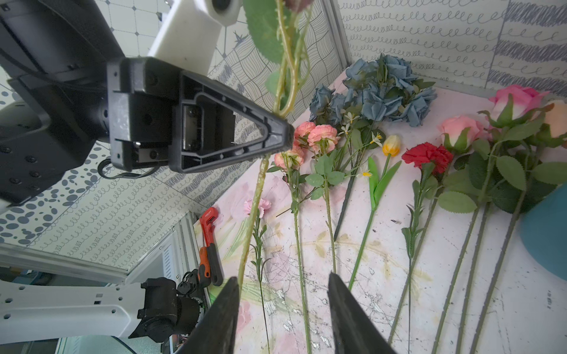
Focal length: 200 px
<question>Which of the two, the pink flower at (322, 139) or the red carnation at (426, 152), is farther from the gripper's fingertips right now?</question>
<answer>the pink flower</answer>
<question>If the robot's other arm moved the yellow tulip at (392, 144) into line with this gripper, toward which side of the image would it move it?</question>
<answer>left</answer>
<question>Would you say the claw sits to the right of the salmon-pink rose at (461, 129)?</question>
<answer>no</answer>
